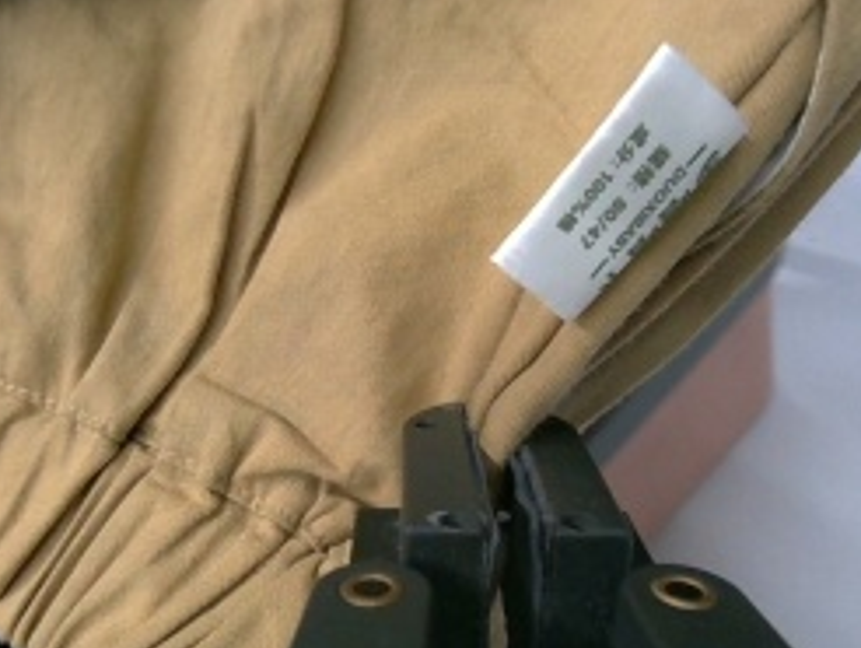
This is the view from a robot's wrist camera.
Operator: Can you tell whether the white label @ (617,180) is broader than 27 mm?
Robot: No.
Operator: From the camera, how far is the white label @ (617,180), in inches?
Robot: I'd estimate 3 in.
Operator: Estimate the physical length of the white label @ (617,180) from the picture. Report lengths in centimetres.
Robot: Around 3 cm long.
